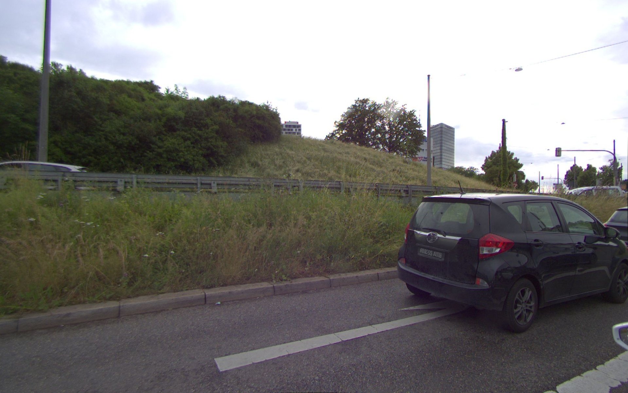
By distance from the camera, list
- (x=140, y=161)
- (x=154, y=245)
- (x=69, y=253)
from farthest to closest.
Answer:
(x=140, y=161) → (x=154, y=245) → (x=69, y=253)

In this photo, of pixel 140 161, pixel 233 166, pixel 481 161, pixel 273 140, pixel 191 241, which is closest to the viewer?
pixel 191 241

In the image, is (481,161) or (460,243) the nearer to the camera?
(460,243)

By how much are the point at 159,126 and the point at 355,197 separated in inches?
679

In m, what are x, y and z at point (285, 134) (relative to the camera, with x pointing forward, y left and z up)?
(38.63, 3.72, 7.46)

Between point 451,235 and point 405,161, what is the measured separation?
37.2m

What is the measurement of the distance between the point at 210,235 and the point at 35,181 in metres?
3.48

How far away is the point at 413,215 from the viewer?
14.4ft

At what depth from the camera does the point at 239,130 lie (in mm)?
30461

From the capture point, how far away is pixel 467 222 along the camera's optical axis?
396 cm

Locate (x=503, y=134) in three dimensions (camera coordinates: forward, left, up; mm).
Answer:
(46402, -26910, 8871)

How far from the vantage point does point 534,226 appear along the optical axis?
445 centimetres

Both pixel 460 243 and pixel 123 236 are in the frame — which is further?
pixel 123 236

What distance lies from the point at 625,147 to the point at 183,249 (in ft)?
60.9

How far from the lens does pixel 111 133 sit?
19.5 meters

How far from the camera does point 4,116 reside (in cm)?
1658

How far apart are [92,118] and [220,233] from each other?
18.7m

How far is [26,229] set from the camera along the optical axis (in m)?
4.50

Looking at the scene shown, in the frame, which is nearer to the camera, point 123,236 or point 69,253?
point 69,253

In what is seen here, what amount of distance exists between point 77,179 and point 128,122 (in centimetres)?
1595

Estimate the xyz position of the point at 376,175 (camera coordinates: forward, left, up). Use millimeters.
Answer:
(30502, -5727, 2115)

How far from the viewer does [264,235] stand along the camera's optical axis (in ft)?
18.8

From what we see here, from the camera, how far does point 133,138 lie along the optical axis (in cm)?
2005
